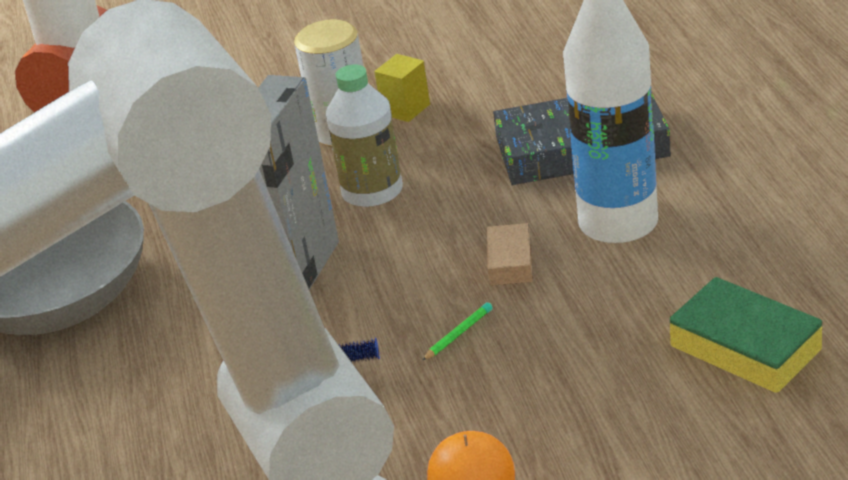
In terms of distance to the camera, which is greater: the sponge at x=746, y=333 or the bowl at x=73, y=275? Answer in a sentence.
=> It's the bowl.
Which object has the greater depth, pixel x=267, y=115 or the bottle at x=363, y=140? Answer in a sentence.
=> The bottle at x=363, y=140 is more distant.
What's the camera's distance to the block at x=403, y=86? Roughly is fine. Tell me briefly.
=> Maybe 1.7 m.
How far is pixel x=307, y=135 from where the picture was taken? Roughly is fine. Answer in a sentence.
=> It's about 1.4 m away.
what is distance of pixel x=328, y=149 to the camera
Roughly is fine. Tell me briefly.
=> Close to 1.7 m.
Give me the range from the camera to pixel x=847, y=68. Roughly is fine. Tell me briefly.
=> Maybe 1.7 m.
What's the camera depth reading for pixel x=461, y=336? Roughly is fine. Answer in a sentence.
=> It's roughly 1.4 m from the lens.
